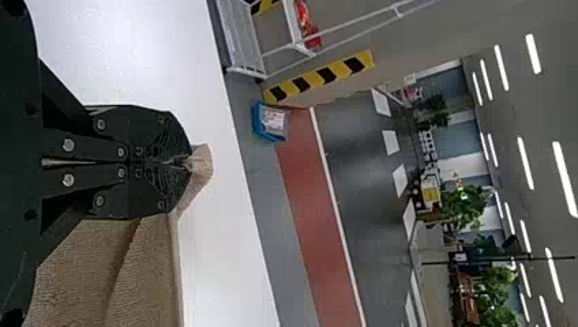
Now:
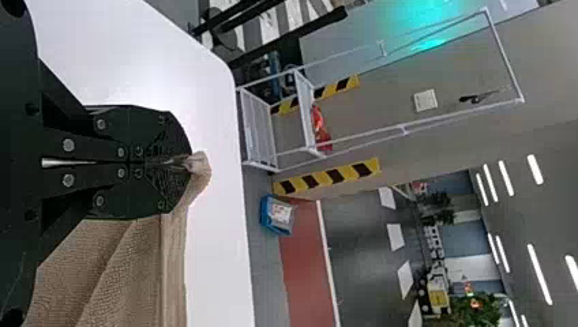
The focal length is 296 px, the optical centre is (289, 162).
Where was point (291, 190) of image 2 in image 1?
[282, 96]
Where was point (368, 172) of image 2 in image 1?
[361, 66]
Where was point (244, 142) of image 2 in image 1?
[225, 47]
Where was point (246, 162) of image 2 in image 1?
[230, 69]
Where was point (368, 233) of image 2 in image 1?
[364, 138]
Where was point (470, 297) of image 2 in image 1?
[460, 191]
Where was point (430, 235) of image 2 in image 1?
[424, 139]
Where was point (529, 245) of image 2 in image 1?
[519, 138]
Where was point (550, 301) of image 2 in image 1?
[532, 186]
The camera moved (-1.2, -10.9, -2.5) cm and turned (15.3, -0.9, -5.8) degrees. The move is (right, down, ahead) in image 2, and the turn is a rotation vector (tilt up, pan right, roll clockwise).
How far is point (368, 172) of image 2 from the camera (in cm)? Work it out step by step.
In image 1: (361, 66)
Lens distortion: small
Without the rotation = (361, 66) rotated by (-15.3, 0.9, 5.8) degrees = (368, 155)
Parallax in y = 155 - 172 = -17 px
Pixels from centre = 155 - 162 = -7 px
Depth = (focal length * move down - pixels from centre * move ahead) / parallax = (296 * (-10.9) - (-7) * (-2.5)) / (-17) = (-3226.4 - 17.5) / (-17) = -3243.9 / (-17) = 190.8 cm
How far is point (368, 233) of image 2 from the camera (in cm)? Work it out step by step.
In image 1: (364, 138)
Lens distortion: small
Without the rotation = (364, 138) rotated by (-15.3, 0.9, 5.8) degrees = (368, 226)
Parallax in y = 226 - 233 = -7 px, too small to triangulate
Depth: about 457.5 cm
